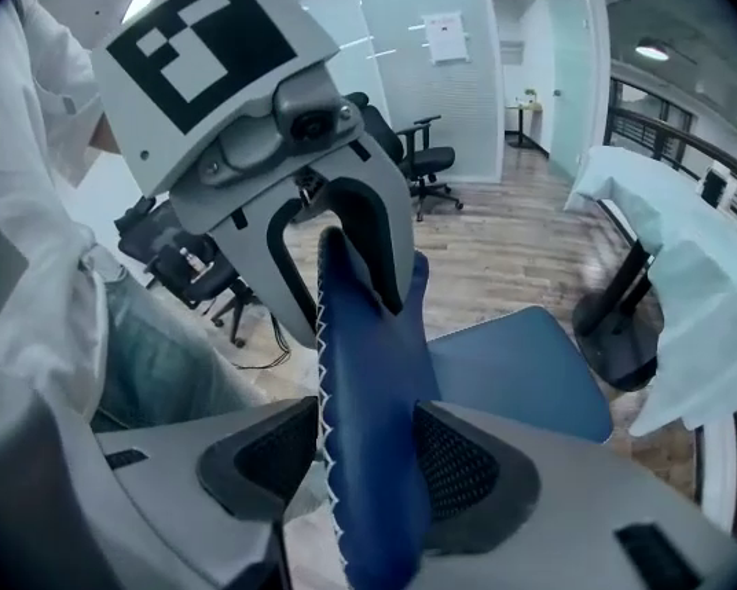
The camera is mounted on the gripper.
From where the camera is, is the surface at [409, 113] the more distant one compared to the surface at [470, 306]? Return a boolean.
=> True
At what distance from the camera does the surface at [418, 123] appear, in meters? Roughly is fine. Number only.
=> 1.5
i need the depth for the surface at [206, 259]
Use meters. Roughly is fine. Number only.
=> 1.2
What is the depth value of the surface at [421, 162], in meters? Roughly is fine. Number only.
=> 1.4
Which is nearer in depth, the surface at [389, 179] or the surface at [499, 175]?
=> surface at [389, 179]
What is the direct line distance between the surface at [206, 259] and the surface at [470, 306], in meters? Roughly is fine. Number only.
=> 1.7
